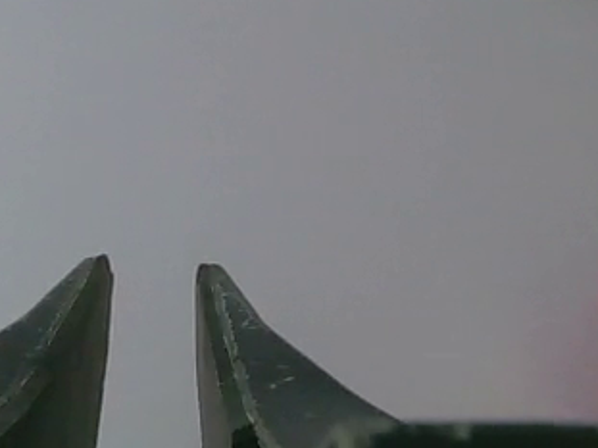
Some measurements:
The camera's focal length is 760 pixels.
From the viewpoint of this photo, the surface at (529, 162) is 34.3cm away.
Depth-wise, of the surface at (200, 102) and the surface at (177, 302), the nearer is the surface at (177, 302).
From where the picture was taken, the surface at (222, 133) is about 30.9cm away.
Measured from the camera, the surface at (249, 179) is 30.0cm away.
The surface at (447, 174) is at a depth of 32.7cm.
In this image, the depth of the surface at (327, 250) is roughly 29.1cm.
Between the surface at (327, 250) and the surface at (249, 179), the distance is 4.2cm.
